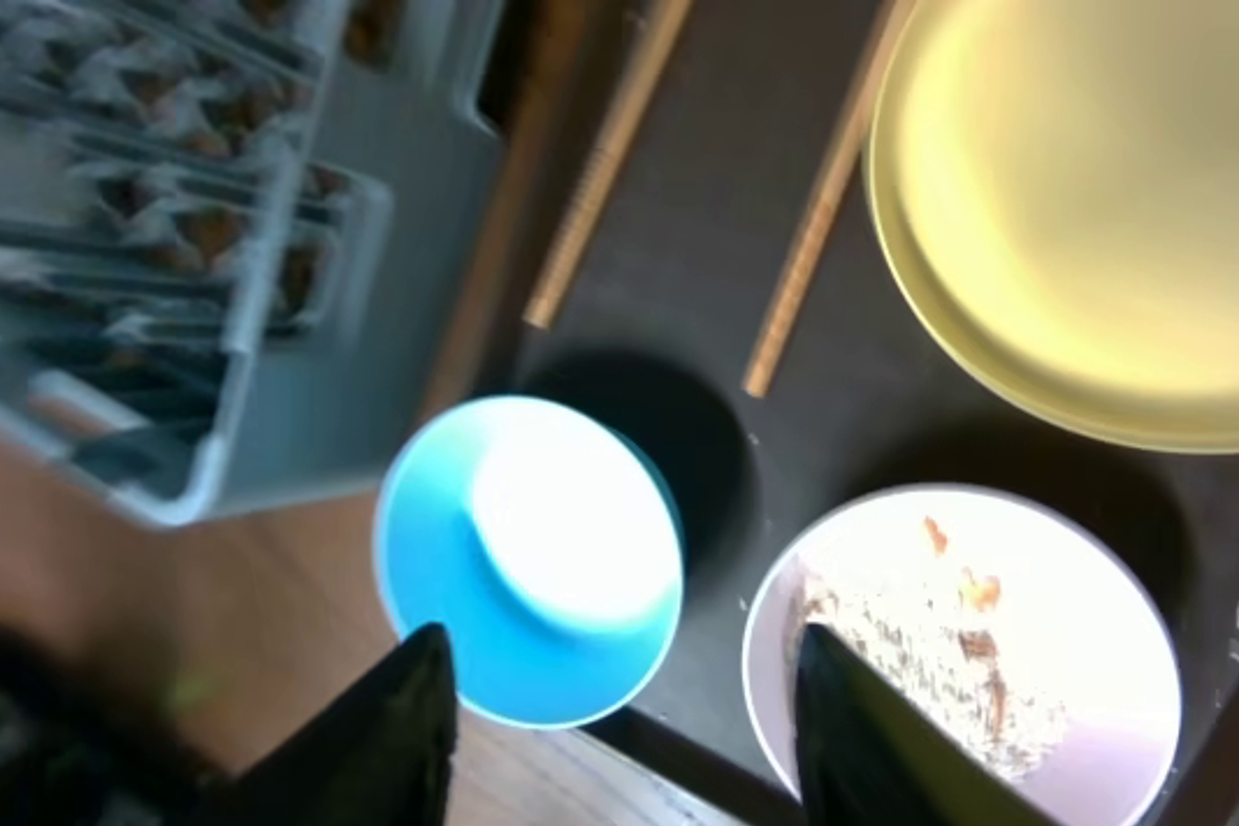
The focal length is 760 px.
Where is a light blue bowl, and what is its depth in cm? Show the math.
Pixel: (558, 657)
Endpoints: (527, 397), (527, 727)
Size in pixels = 727 − 397 = 330 px
Real size ≈ 11.9 cm
Distance from the camera = focal length × real size / size in pixels = 760 × 11.9 / 330 = 27.4 cm
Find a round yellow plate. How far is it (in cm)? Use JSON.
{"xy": [1114, 154], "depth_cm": 23.7}
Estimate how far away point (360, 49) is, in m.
0.236
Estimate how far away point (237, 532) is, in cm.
37.4
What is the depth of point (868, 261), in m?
0.265
